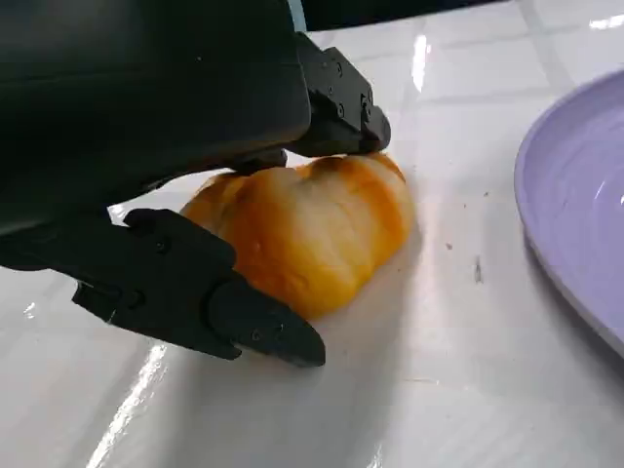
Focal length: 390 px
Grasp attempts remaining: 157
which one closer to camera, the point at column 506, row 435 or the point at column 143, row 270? The point at column 143, row 270.
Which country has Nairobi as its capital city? Nairobi is the capital city of Kenya.
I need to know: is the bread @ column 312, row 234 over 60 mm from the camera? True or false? True.
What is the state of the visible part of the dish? Empty.
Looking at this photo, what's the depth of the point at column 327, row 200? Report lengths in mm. About 138 mm.
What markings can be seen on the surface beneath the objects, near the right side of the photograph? The surface bears a few small dark specks and smudges.
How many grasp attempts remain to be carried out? There are 157 grasp attempts remaining.
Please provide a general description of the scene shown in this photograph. A black robotic gripper is positioned around a golden-brown item that resembles a bread roll, above a glossy white surface. Part of a light purple dish is visible at the right edge of the photograph.
